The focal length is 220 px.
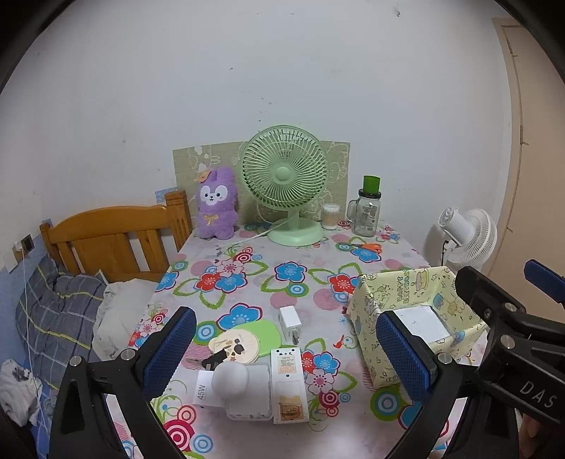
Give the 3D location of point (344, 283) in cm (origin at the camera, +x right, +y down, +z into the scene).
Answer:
(13.1, 8.1, 46.4)

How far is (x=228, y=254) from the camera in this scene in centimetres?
57.6

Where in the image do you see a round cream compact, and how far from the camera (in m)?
(238,346), 0.306 m

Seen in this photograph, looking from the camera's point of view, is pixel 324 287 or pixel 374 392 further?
pixel 324 287

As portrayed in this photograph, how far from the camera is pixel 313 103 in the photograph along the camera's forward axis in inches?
22.79

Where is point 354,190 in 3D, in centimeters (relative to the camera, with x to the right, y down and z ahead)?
(25.0, -20.2, 73.4)

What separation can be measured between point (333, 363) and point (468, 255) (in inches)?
29.19

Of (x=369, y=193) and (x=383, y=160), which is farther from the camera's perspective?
(x=383, y=160)

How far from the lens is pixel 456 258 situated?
68.6 cm

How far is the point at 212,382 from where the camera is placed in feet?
0.76

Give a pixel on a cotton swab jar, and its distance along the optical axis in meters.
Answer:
[331, 216], 0.685 meters

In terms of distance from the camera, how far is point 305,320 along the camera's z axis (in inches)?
14.76

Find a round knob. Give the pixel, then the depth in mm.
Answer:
(229, 379), 231 mm

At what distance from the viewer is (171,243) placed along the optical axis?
0.75 metres

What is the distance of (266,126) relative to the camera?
0.61 m

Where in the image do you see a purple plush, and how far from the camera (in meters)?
(216, 204), 0.614 meters

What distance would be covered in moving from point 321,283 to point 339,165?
1.426ft

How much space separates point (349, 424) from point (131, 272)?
0.95 meters

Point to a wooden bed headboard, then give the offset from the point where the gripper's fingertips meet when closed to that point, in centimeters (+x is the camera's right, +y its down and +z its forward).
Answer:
[117, 237], offset (-67.5, -7.4, 55.5)

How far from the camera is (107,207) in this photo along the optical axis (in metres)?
0.63

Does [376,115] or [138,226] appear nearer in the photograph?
[376,115]

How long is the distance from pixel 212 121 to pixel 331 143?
1.294 feet

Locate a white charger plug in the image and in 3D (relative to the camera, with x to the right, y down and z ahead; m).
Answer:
(290, 320), at (0.009, 0.115, 0.330)
